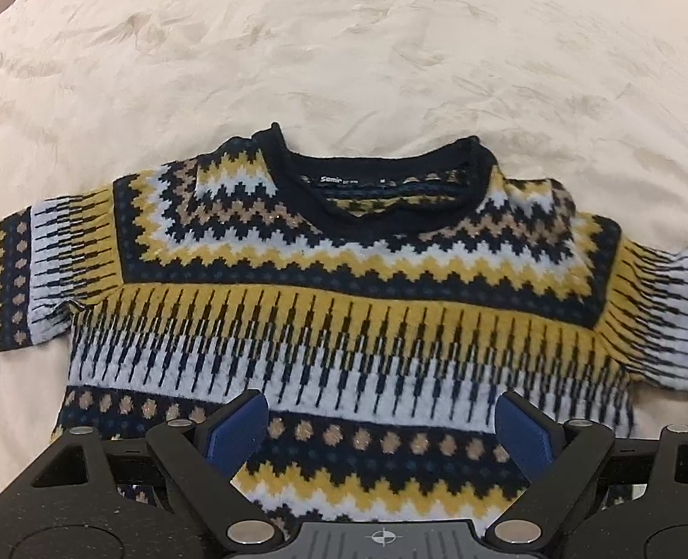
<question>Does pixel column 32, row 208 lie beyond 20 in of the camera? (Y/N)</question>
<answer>N.</answer>
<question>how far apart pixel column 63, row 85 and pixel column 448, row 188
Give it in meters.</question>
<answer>0.467 m.</answer>
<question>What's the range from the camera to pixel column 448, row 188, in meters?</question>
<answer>0.330 m.</answer>
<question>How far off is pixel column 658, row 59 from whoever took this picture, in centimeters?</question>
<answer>41.1 cm.</answer>
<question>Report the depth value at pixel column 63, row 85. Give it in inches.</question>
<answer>17.1 in.</answer>
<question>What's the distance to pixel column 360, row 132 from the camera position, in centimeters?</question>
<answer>36.5 cm.</answer>
